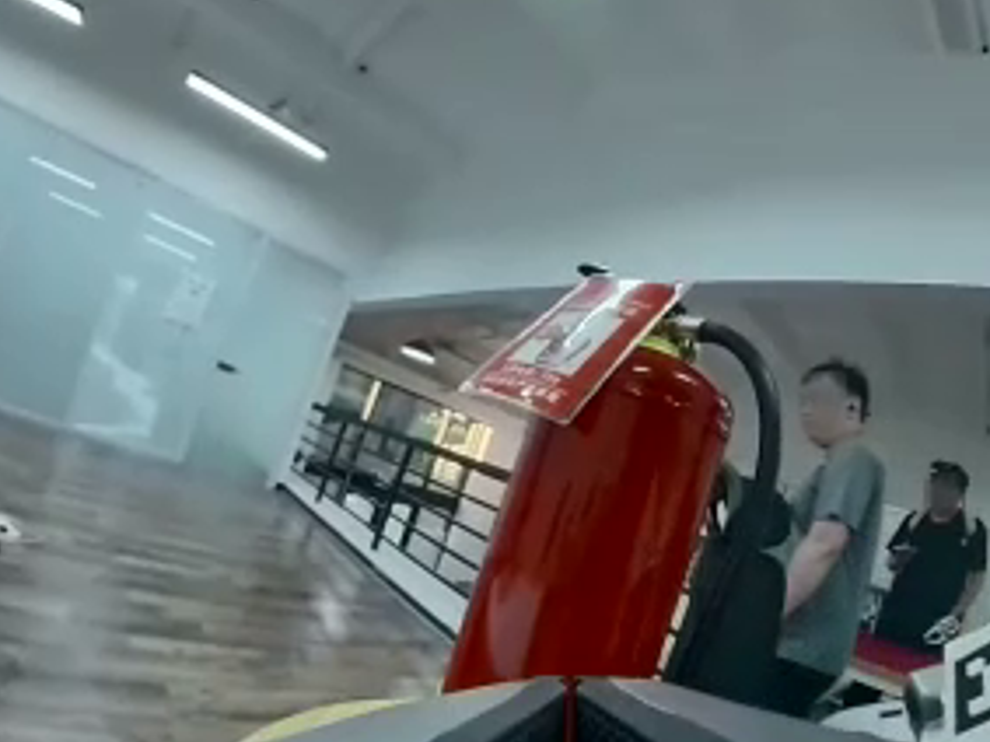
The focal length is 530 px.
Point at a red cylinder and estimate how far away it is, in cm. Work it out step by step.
Location: (589, 551)
Opposite edges: (506, 503), (689, 562)
Size in the image = sqrt((689 - 506)^2 + (562 - 503)^2) = 192 px
True size: about 11.7 cm
Depth = focal length * true size / size in the image = 530 * 11.7 / 192 = 32.3 cm
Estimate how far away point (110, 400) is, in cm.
374.0
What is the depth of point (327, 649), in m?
2.149
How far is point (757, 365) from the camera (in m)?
0.312
